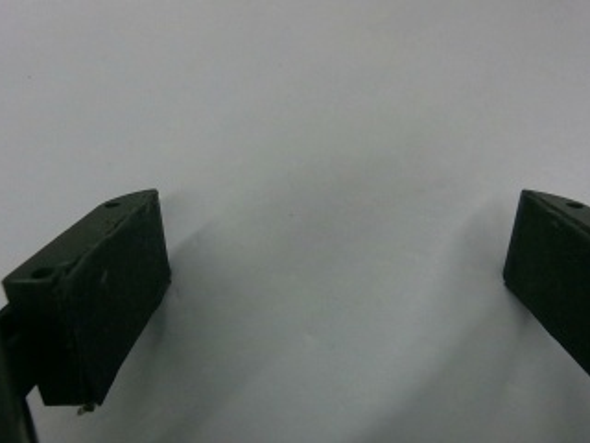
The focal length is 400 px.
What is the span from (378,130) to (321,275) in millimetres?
57

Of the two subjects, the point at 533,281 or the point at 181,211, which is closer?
the point at 533,281

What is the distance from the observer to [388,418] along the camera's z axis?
119mm

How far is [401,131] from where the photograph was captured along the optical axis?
14.3 cm

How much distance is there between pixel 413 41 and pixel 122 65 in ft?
0.36

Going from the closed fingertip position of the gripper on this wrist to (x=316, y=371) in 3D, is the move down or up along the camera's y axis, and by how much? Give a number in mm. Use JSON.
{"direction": "down", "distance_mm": 44}

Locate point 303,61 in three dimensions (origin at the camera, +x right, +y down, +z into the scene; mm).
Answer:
(3, -60, 151)

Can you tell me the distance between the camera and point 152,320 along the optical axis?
0.427 feet

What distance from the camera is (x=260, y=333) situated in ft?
0.42

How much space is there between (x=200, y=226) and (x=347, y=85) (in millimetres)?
73

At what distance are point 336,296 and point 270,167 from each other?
0.164ft

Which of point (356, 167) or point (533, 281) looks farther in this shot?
point (356, 167)

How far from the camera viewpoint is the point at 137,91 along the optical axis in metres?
0.15

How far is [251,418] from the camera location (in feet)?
0.40

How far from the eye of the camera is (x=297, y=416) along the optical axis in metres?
0.12

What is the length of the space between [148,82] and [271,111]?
0.158ft

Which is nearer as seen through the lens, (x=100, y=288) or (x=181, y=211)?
(x=100, y=288)

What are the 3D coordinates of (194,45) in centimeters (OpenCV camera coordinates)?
(-3.8, -6.7, 15.4)

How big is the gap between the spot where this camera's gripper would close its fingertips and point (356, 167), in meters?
0.04

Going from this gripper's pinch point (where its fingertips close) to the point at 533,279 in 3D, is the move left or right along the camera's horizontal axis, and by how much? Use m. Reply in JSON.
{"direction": "right", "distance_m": 0.044}

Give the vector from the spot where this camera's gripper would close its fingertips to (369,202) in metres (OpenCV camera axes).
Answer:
(0.011, -0.009, 0.024)

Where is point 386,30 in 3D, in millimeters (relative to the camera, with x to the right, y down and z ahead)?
(35, -74, 153)

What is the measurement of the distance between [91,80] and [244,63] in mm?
57

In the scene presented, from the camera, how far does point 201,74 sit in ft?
0.49

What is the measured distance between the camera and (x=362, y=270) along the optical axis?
13.1 centimetres
